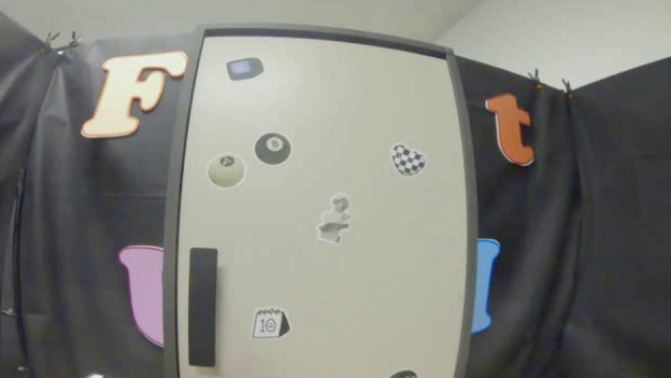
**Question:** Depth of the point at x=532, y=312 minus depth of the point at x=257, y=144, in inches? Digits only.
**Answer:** 19.7

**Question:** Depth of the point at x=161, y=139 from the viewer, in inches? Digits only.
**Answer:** 31.9

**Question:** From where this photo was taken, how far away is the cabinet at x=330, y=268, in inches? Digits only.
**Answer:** 14.8

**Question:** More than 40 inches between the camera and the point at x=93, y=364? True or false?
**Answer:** false

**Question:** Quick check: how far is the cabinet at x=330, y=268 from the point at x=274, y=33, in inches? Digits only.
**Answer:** 14.6

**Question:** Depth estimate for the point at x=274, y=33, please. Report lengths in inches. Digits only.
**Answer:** 17.8

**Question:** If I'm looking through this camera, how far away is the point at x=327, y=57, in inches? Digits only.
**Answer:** 17.8

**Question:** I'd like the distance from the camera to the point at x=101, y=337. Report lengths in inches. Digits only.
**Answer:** 26.2

